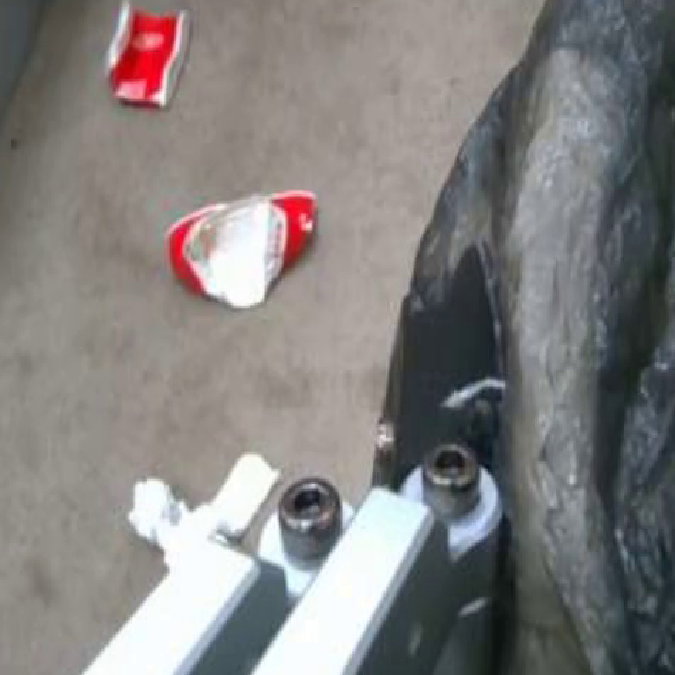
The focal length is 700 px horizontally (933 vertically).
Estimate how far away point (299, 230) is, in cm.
73.3
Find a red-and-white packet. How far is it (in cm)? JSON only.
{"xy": [148, 44], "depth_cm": 97.3}
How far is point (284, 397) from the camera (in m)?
0.641
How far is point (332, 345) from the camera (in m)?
0.674
